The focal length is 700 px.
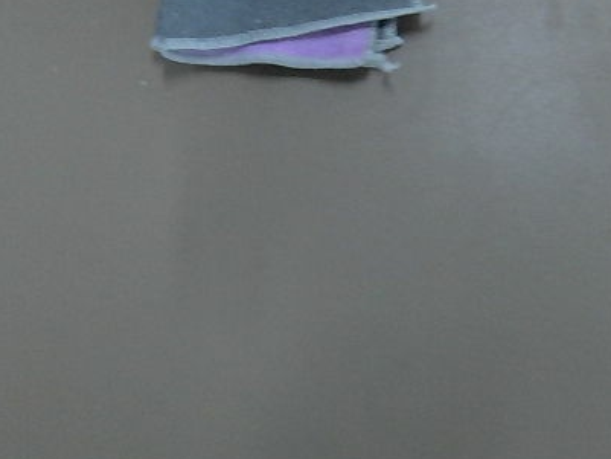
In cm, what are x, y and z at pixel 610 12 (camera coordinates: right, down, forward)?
(14.8, -10.5, 33.2)

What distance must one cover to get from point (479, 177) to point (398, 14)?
0.089m

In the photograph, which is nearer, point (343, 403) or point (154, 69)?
point (343, 403)

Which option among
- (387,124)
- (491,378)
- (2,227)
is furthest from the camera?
(2,227)

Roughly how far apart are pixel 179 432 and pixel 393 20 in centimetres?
22.0

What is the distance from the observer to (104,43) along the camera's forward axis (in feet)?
1.232

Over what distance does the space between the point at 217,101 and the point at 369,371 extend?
0.153 m

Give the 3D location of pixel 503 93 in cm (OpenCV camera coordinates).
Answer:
(9.5, -6.5, 33.2)

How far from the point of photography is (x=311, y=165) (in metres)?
0.341

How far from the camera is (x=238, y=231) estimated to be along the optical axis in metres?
0.340

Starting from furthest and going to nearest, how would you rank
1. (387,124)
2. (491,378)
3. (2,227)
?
(2,227)
(387,124)
(491,378)

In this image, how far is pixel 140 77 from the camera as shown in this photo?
0.367m

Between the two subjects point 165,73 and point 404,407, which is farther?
point 165,73

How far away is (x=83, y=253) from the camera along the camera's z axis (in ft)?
1.150

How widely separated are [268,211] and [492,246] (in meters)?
0.107

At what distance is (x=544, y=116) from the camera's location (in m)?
0.326

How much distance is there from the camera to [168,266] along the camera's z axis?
0.342 meters

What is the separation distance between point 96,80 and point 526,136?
0.218 metres

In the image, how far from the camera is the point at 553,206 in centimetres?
31.6

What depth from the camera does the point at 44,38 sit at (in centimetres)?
38.2

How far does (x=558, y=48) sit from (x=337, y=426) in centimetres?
20.6

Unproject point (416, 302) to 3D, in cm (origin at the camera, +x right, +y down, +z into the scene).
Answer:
(5.1, 3.3, 31.7)

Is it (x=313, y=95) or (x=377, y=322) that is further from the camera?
(x=313, y=95)
